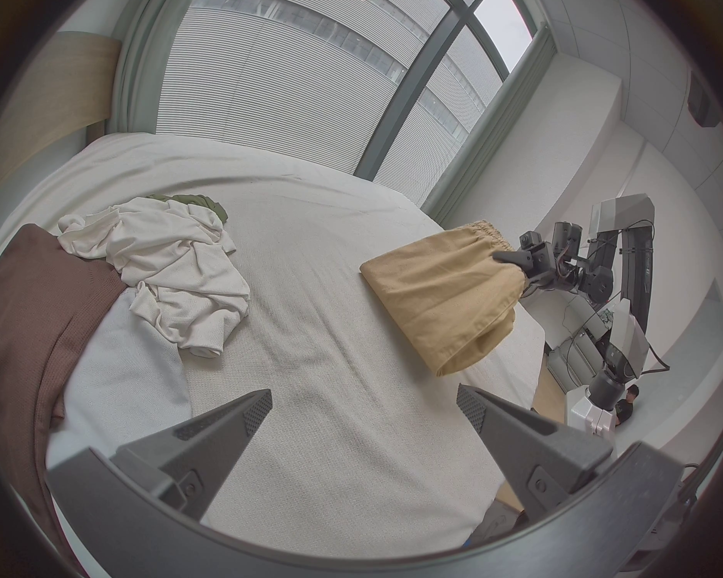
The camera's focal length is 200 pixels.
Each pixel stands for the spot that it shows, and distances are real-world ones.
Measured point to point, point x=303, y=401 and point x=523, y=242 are 17in apart.
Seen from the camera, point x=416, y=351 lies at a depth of 12in.
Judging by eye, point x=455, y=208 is 72in from the camera.
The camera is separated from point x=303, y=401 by 7in.
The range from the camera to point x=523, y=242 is 12in.
